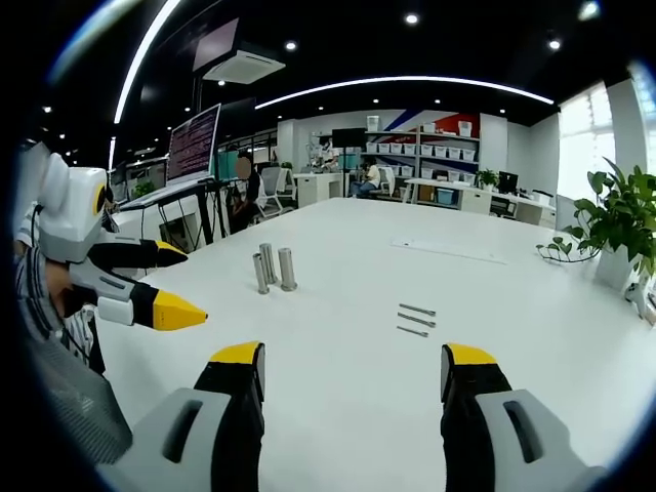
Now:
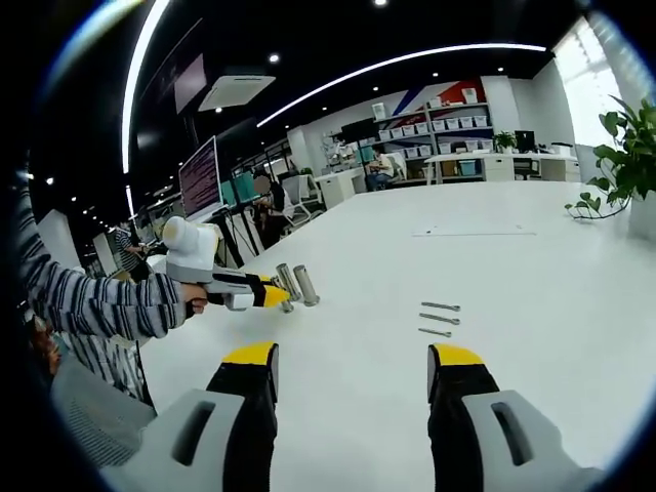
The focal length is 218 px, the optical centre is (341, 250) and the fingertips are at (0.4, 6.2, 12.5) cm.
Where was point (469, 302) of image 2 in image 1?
[444, 310]
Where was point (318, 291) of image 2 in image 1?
[296, 278]
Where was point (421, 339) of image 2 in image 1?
[399, 337]
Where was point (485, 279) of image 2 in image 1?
[458, 293]
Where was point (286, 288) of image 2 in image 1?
[265, 269]
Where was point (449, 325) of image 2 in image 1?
[425, 327]
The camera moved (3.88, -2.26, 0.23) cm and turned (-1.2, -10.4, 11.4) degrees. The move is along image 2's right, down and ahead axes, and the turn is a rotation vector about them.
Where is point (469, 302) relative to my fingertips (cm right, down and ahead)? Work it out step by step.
Same point in image 1: (444, 310)
Lens distortion: too large to triangulate
Estimated depth ≈ 24.0 cm
Right of the camera ≈ 16.6 cm
Down from the camera ≈ 6.7 cm
Offset = (right, down, depth) - fingertips = (16.6, 6.7, 24.0) - (0.4, 6.2, 12.5) = (16.2, 0.5, 11.5) cm
Between the fingers? no
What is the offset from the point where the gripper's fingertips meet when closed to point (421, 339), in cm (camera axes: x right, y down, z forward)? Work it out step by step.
Same point in image 1: (399, 337)
Lens distortion: large, but it mostly cancels out here
With the camera's turn undone = (399, 337) rotated by (1.2, 10.4, -11.4) degrees = (460, 320)
Shift in x = 460 - 421 = 39 px
Pixels from centre = 460 - 341 = 119 px
Depth = (focal length * move right - pixels from centre * move ahead) / shift = (218 * 3.88 - 119 * 0.23) / 39 = (845.84 - 27.37) / 39 = 818.47 / 39 = 21.0 cm
Right of the camera ≈ 8.6 cm
Down from the camera ≈ 9.6 cm
Offset = (right, down, depth) - fingertips = (8.6, 9.6, 21.0) - (0.4, 6.2, 12.5) = (8.2, 3.4, 8.5) cm
Between the fingers? no
